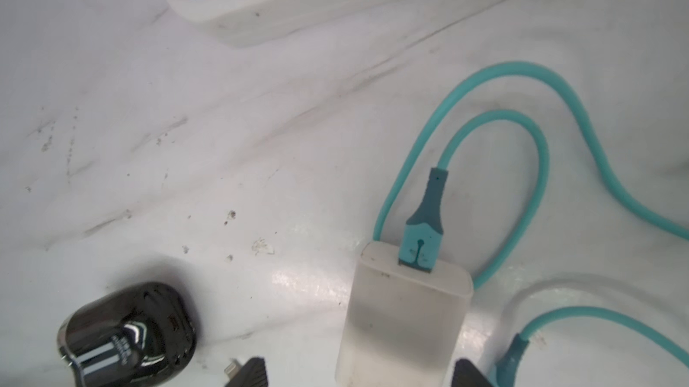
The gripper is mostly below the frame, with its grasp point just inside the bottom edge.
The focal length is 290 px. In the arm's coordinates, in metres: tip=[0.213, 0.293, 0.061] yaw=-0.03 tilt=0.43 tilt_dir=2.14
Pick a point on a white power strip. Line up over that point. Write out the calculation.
White power strip: at (249, 5)
Going straight down, the gripper lands at: (371, 353)
Offset right in the image ≈ -0.052 m
Offset up in the image ≈ 0.125 m
Image right, in the arm's axes = (cos(yaw), sin(yaw)) = (cos(-0.03), sin(-0.03)) = (1.000, -0.030)
Image up, in the arm's axes = (-sin(yaw), cos(yaw)) = (0.030, 1.000)
Move = offset right * image right + offset up * image up = -0.052 * (1.000, -0.030) + 0.125 * (0.030, 1.000) = (-0.048, 0.127) m
Target = tip + move = (0.213, 0.293) + (-0.048, 0.127) = (0.165, 0.420) m
Length of the move = sqrt((-0.048)^2 + 0.127^2) = 0.136 m
Lined up before moving (within 0.02 m)? 0.136 >= 0.02, so no
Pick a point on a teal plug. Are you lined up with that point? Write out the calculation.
Teal plug: at (425, 230)
Going straight down, the gripper lands at: (371, 353)
Offset right in the image ≈ 0.019 m
Offset up in the image ≈ 0.044 m
Image right, in the arm's axes = (cos(yaw), sin(yaw)) = (cos(-0.03), sin(-0.03)) = (1.000, -0.030)
Image up, in the arm's axes = (-sin(yaw), cos(yaw)) = (0.030, 1.000)
Move = offset right * image right + offset up * image up = 0.019 * (1.000, -0.030) + 0.044 * (0.030, 1.000) = (0.020, 0.043) m
Target = tip + move = (0.213, 0.293) + (0.020, 0.043) = (0.233, 0.336) m
Length of the move = sqrt(0.020^2 + 0.043^2) = 0.047 m
Lined up (within 0.02 m)? 0.047 >= 0.02, so no
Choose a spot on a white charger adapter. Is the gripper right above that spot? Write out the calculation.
White charger adapter: at (408, 304)
Going straight down, the gripper lands at: (371, 353)
Offset right in the image ≈ 0.013 m
Offset up in the image ≈ 0.019 m
Image right, in the arm's axes = (cos(yaw), sin(yaw)) = (cos(-0.03), sin(-0.03)) = (1.000, -0.030)
Image up, in the arm's axes = (-sin(yaw), cos(yaw)) = (0.030, 1.000)
Move = offset right * image right + offset up * image up = 0.013 * (1.000, -0.030) + 0.019 * (0.030, 1.000) = (0.014, 0.019) m
Target = tip + move = (0.213, 0.293) + (0.014, 0.019) = (0.227, 0.312) m
Length of the move = sqrt(0.014^2 + 0.019^2) = 0.024 m
Lined up (within 0.02 m)? 0.024 >= 0.02, so no
